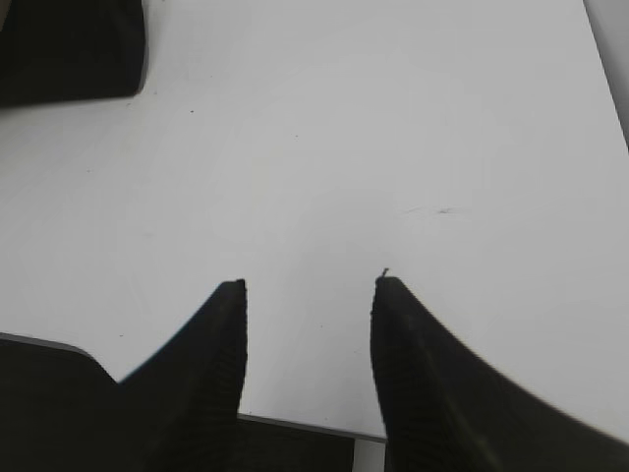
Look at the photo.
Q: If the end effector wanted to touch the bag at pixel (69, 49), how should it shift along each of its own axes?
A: 6.9 inches left, 1.5 inches up, 11.3 inches forward
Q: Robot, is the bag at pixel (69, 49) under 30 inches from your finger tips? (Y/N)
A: Y
